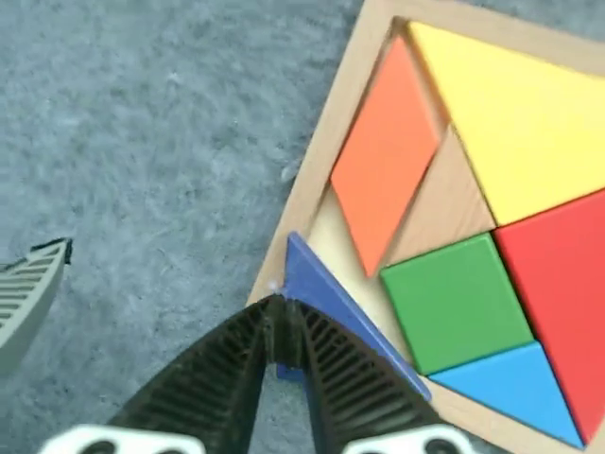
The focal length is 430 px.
**Question:** is the spot at pixel (163, 284) further away than 7.1 centimeters from cam
Return a boolean.
**Answer:** True

**Question:** Measure how far the light blue triangle located at (510, 383) and the green square located at (456, 301) are from each other. Answer in a sentence.
**Answer:** From the light blue triangle located at (510, 383) to the green square located at (456, 301) it is 2.8 centimeters.

**Question:** Guess how far the light blue triangle located at (510, 383) is from the lens. Answer in a sentence.
**Answer:** The depth of the light blue triangle located at (510, 383) is 12.5 centimeters.

**Question:** Which sits in front relative to the camera, the spot at pixel (169, 282) or the green square located at (456, 301)? Answer in a sentence.
**Answer:** Between the green square located at (456, 301) and the spot at pixel (169, 282), the nearer to the camera turns out to be the green square located at (456, 301).

**Question:** Between the spot at pixel (163, 284) and the spot at pixel (169, 282), what's the distance? Reply in plain English.
**Answer:** Straight-line distance, the spot at pixel (163, 284) to the spot at pixel (169, 282): 0.3 centimeters.

**Question:** Need depth of the spot at pixel (350, 197) from the camera. Answer in a sentence.
**Answer:** The camera is separated from the spot at pixel (350, 197) by 13.4 centimeters.

**Question:** So how far away from us is the spot at pixel (282, 131) in this picture? Answer in a sentence.
**Answer:** The camera sees the spot at pixel (282, 131) at a depth of 14.7 centimeters.

